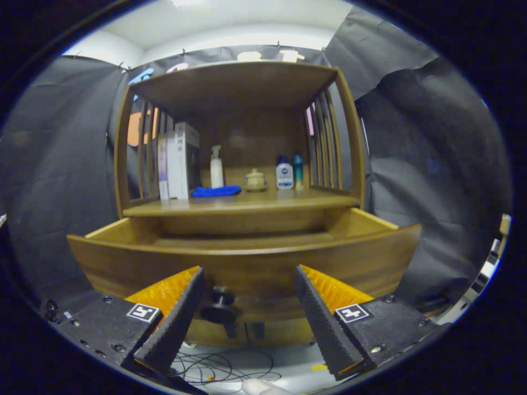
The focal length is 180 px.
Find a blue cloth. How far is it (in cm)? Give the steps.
Position in the image: (229, 190)
Endpoints: (193, 192), (240, 190)
Span in pixels = √((240 − 193)² + (192 − 190)²) = 47 px
Physical span ≈ 14.8 cm
Depth = focal length × physical span / span in pixels = 180 × 14.8 / 47 = 56.7 cm
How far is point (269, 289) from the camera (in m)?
0.15
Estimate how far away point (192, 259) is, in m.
0.15
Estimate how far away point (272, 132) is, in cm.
63.3
